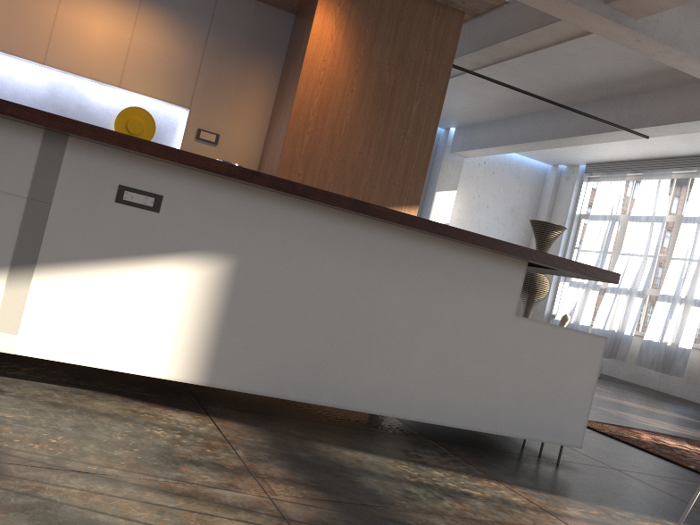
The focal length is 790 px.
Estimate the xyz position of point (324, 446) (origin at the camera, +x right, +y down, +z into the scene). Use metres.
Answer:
(-0.10, 0.70, 3.02)

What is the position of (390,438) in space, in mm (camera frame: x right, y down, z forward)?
(181, 779, 3485)

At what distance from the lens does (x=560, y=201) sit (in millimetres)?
16417

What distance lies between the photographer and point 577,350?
146 inches

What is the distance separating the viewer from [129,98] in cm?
571

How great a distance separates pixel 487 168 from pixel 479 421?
43.7ft

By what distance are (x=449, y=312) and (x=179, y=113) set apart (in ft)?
10.5

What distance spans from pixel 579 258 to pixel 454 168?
9.96ft

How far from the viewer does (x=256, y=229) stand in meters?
3.14

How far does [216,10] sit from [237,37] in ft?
0.74

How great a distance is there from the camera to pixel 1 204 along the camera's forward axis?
2.82m

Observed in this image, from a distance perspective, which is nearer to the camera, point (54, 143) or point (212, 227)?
point (54, 143)

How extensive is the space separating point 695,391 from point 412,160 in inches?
339

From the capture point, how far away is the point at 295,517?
211cm

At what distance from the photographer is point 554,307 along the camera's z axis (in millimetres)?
15997

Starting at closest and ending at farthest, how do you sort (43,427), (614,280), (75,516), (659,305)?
(75,516)
(43,427)
(614,280)
(659,305)

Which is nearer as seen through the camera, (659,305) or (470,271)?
(470,271)

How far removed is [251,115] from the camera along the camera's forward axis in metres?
5.79

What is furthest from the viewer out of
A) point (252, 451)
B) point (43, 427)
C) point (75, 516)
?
point (252, 451)

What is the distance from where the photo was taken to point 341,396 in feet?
10.9

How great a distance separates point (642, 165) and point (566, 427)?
11.6 metres

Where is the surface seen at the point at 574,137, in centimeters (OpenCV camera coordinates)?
(336, -188, 1173)

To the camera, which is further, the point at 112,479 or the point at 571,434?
the point at 571,434
